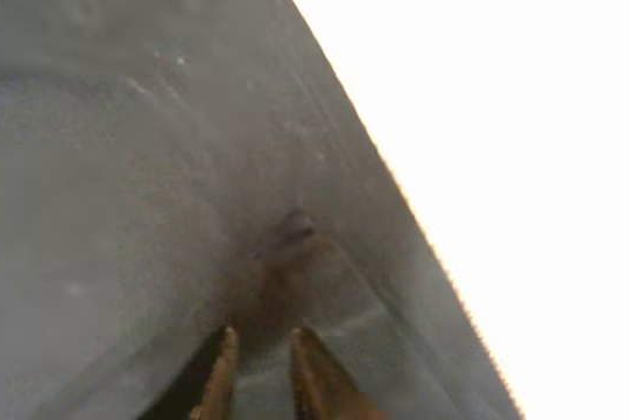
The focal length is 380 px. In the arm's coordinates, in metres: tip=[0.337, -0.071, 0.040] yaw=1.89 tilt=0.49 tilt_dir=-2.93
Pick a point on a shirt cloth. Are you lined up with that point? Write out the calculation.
Shirt cloth: pixel (103, 175)
Spot straight below the gripper: (255, 309)
Offset right in the picture ≈ -0.058 m
Offset up in the picture ≈ 0.050 m
Picture right, in the arm's axes = (cos(yaw), sin(yaw)) = (cos(1.89), sin(1.89)) = (-0.314, 0.949)
Picture up, in the arm's axes = (-sin(yaw), cos(yaw)) = (-0.949, -0.314)
Move = offset right × picture right + offset up × picture up = -0.058 × (-0.314, 0.949) + 0.050 × (-0.949, -0.314) = (-0.029, -0.071) m
Target = tip + move = (0.337, -0.071) + (-0.029, -0.071) = (0.308, -0.142) m
Length of the move = √((-0.029)² + (-0.071)²) = 0.077 m
Lined up (within 0.02 m)? 0.077 ≥ 0.02, so no
